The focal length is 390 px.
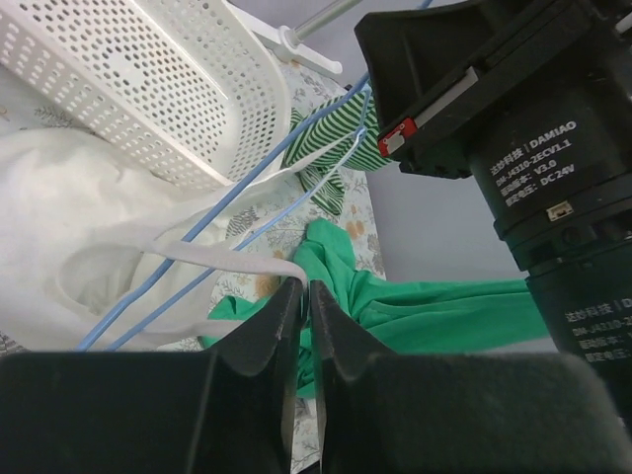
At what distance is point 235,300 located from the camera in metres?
0.462

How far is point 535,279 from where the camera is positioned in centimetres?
13.4

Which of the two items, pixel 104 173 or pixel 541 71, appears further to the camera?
pixel 104 173

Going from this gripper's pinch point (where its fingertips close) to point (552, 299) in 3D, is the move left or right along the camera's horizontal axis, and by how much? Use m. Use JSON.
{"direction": "right", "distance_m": 0.083}

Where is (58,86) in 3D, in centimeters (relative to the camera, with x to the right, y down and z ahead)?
(-21.0, -13.0, 32.2)

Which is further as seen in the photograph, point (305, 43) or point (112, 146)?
point (305, 43)

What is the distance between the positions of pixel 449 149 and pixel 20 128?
357 mm

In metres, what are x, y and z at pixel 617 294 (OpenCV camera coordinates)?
(0.091, 0.016, 0.112)

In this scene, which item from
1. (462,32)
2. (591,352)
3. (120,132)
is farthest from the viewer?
(120,132)

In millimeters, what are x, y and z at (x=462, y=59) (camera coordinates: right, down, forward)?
(65, -76, 162)

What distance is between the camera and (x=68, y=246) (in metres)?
0.320

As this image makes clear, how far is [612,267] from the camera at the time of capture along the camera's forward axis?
0.114m

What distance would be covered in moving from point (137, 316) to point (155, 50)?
324 millimetres

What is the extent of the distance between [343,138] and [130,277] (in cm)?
29.5

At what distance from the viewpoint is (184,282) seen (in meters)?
0.407

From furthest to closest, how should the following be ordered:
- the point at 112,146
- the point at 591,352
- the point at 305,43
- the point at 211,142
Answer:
the point at 305,43 → the point at 211,142 → the point at 112,146 → the point at 591,352

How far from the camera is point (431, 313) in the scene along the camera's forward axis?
0.400 meters

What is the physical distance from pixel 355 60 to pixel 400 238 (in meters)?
0.412

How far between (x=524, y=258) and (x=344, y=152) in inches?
15.70

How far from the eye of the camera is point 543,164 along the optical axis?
0.126 metres

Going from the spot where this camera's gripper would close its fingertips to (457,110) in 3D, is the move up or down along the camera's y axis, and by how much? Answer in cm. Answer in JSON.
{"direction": "up", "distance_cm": 6.5}

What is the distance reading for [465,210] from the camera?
780 millimetres

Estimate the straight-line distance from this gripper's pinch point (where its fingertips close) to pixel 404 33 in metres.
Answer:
0.132

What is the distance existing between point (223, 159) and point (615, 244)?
460mm

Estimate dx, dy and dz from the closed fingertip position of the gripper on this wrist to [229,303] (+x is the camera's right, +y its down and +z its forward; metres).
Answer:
(-0.092, 0.057, 0.313)

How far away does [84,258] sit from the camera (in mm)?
326

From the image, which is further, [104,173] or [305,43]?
[305,43]
